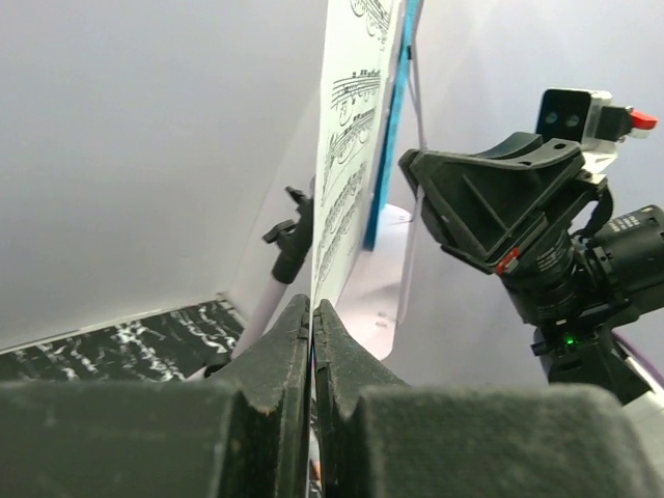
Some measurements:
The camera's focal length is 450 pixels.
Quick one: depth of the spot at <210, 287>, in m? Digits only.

1.036

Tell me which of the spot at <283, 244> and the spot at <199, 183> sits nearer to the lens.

spot at <283, 244>

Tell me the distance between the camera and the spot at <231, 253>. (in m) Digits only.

1.028

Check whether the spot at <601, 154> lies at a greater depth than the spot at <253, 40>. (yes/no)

No.

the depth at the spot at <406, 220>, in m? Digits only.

0.492

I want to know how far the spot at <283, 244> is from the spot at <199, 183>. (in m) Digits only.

0.473

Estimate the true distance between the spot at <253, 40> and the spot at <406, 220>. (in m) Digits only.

0.456

